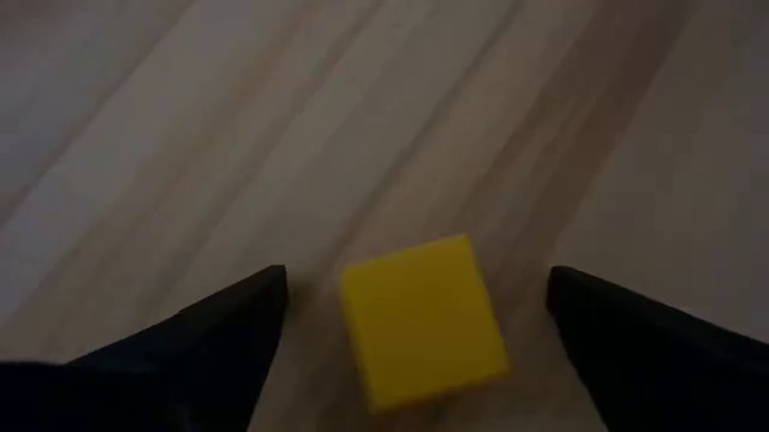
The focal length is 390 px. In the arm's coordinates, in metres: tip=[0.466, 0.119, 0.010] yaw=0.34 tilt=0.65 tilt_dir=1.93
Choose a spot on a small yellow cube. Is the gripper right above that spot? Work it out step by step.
Small yellow cube: pixel (419, 318)
Spot straight below the gripper: (423, 287)
Error right in the image: about -0.002 m
Error up in the image: about -0.010 m
Image right, in the arm's axes = (cos(yaw), sin(yaw)) = (cos(0.34), sin(0.34)) = (0.943, 0.333)
Image up, in the arm's axes = (-sin(yaw), cos(yaw)) = (-0.333, 0.943)
Move = error right * image right + error up * image up = -0.002 * (0.943, 0.333) + (-0.010) * (-0.333, 0.943) = (0.001, -0.010) m
Target = tip + move = (0.466, 0.119) + (0.001, -0.010) = (0.467, 0.109) m
Distance to move = sqrt(0.001^2 + (-0.010)^2) = 0.010 m
Lined up (within 0.02 m)? 0.010 < 0.02, so yes
